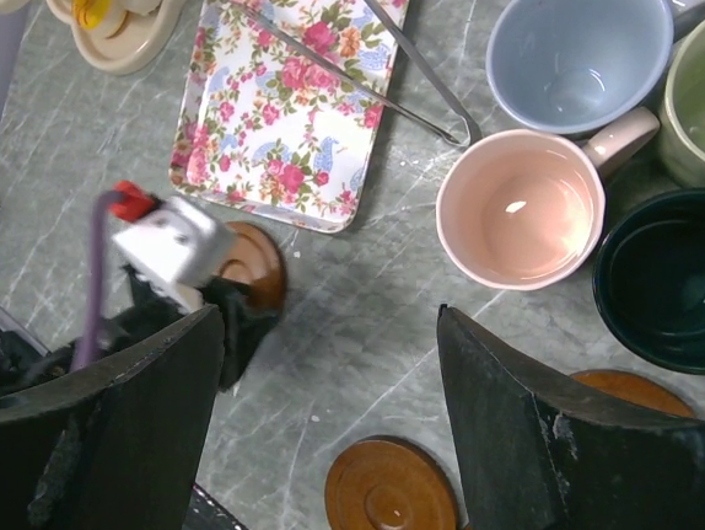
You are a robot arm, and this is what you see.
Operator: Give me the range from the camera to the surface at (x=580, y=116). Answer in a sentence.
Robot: In this image, the depth of the surface at (x=580, y=116) is roughly 30.1 cm.
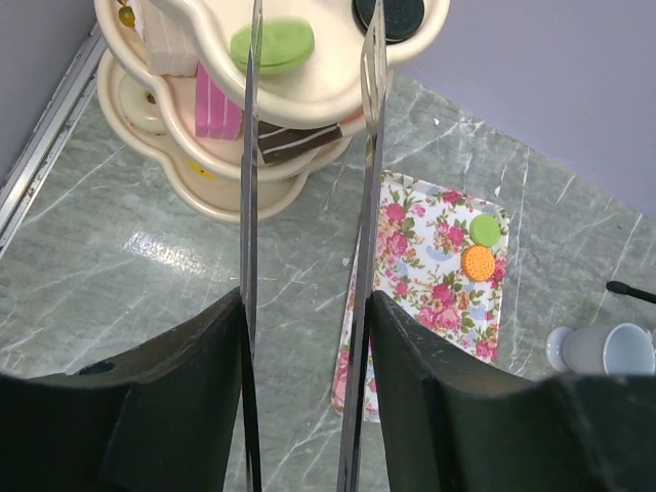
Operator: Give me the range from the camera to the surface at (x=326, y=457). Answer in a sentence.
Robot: In this image, the depth of the surface at (x=326, y=457) is roughly 45.1 cm.
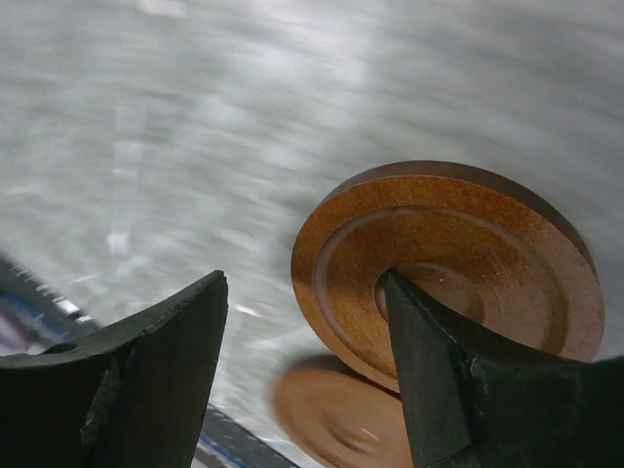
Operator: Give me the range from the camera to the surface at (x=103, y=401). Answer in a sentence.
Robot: In this image, the depth of the surface at (x=103, y=401) is roughly 6.5 cm.
